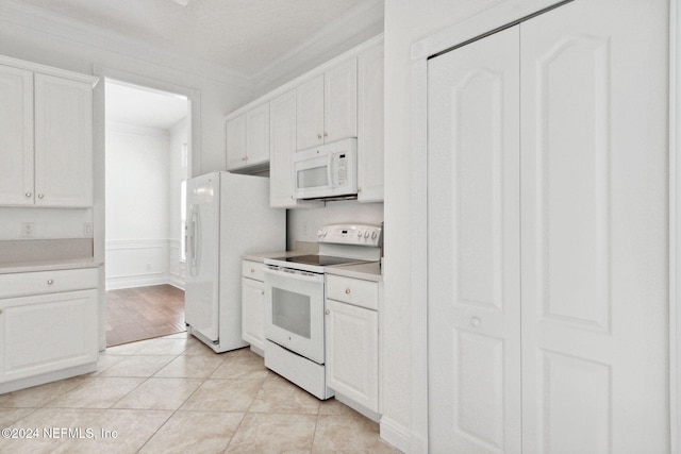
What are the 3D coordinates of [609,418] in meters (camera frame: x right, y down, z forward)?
(0.90, 0.64, 1.25)

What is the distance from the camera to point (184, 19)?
3057 mm

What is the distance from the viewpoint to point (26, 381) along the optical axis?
256 cm

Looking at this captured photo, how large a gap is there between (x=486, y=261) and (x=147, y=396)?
232 centimetres

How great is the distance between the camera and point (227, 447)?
1933 mm

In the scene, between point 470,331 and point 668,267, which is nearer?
point 668,267

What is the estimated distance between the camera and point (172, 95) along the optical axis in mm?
3785

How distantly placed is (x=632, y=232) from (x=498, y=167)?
51 centimetres

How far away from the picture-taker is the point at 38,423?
2129mm

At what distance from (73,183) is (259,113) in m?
1.65

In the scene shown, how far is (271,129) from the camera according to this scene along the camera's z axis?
3381 mm

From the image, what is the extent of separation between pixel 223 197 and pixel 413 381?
222 cm

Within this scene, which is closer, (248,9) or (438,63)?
(438,63)

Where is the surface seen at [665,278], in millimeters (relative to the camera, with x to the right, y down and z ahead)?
(990, 156, 1133)

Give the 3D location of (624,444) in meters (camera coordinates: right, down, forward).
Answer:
(0.93, 0.71, 1.22)

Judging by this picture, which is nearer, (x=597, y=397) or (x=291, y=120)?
(x=597, y=397)

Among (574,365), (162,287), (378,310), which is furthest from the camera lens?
(162,287)

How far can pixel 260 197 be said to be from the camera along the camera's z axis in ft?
11.4

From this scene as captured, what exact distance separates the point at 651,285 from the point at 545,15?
1.02 meters

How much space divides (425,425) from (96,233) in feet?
10.2

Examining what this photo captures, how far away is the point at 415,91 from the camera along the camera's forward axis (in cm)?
181

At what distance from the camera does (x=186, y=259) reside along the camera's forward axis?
366 centimetres

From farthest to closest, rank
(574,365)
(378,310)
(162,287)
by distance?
1. (162,287)
2. (378,310)
3. (574,365)
